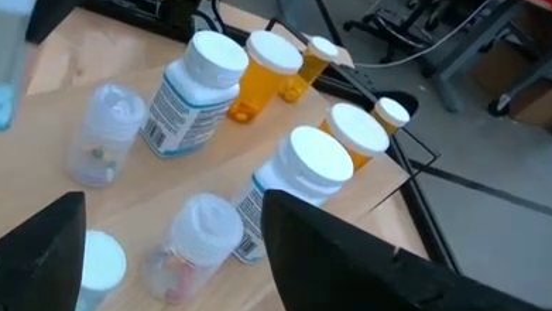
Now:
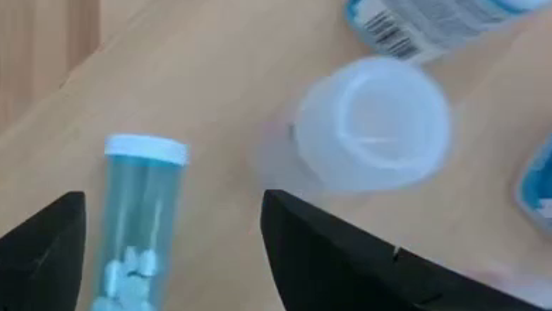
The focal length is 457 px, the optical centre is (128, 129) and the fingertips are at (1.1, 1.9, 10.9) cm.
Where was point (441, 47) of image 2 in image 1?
[173, 134]
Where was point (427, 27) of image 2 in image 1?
[165, 121]
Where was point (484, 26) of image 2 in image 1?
[185, 115]
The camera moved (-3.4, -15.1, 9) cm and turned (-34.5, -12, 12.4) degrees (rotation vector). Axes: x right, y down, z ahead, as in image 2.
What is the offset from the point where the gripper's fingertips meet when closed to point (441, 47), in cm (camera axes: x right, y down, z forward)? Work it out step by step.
In image 1: (173, 134)
Lens distortion: small
Without the rotation = (173, 134) rotated by (34.5, 12, -12.4) degrees = (261, -211)
Shift in y = -211 - 47 = -258 px
Pixels from centre = -211 - 129 = -340 px
Depth = (focal length * move down - pixels from centre * move ahead) / shift = (457 * (-15.1) - (-340) * 9) / (-258) = (-6900.7 - (-3060)) / (-258) = -3840.7 / (-258) = 14.9 cm
Right of the camera = (x - centre x) * depth / focal length = (441 - 128) * 14.9 / 457 = 10.2 cm
Down from the camera = (y - centre y) * depth / focal length = (47 - 129) * 14.9 / 457 = -2.7 cm
From the fingertips = (right, down, depth) - fingertips = (10.2, -2.7, 14.9) - (1.1, 1.9, 10.9) = (9.1, -4.6, 4.0) cm
Would closing now pinch that exact spot? no
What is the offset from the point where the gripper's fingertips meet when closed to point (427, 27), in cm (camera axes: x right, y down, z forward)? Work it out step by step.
In image 1: (165, 121)
Lens distortion: small
Without the rotation = (165, 121) rotated by (34.5, 12, -12.4) degrees = (248, -228)
Shift in y = -228 - 27 = -255 px
Pixels from centre = -228 - 129 = -357 px
Depth = (focal length * move down - pixels from centre * move ahead) / shift = (457 * (-15.1) - (-357) * 9) / (-255) = (-6900.7 - (-3213)) / (-255) = -3687.7 / (-255) = 14.5 cm
Right of the camera = (x - centre x) * depth / focal length = (427 - 128) * 14.5 / 457 = 9.5 cm
Down from the camera = (y - centre y) * depth / focal length = (27 - 129) * 14.5 / 457 = -3.2 cm
From the fingertips = (right, down, depth) - fingertips = (9.5, -3.2, 14.5) - (1.1, 1.9, 10.9) = (8.4, -5.1, 3.6) cm
Would closing now pinch that exact spot? no
